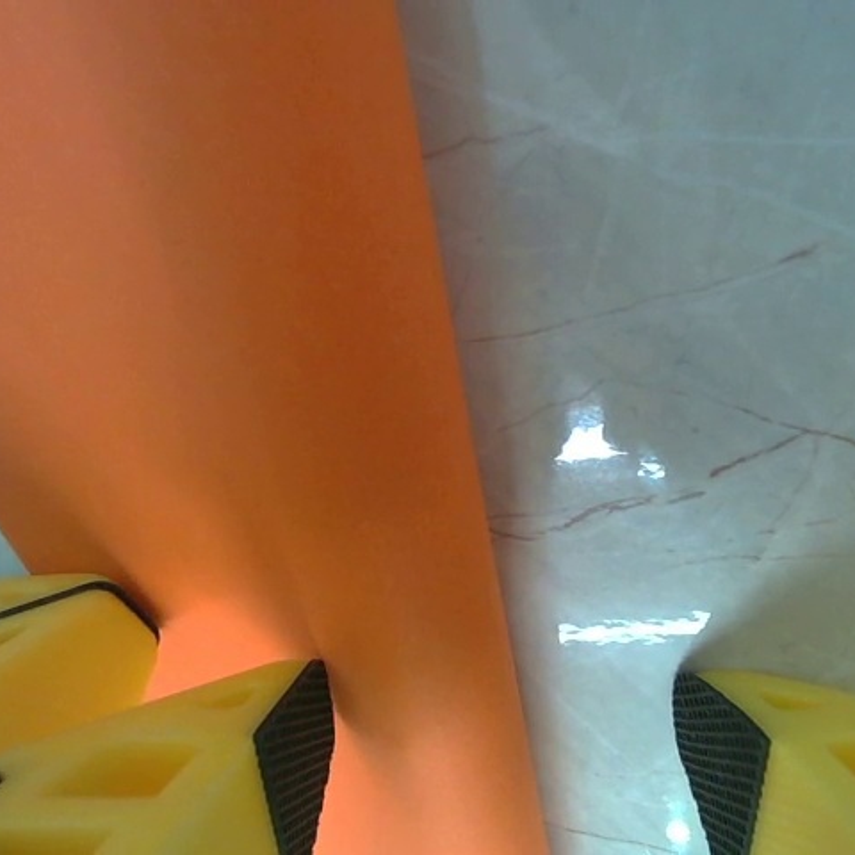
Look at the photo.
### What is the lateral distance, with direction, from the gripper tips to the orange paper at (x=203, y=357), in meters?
left: 0.034 meters

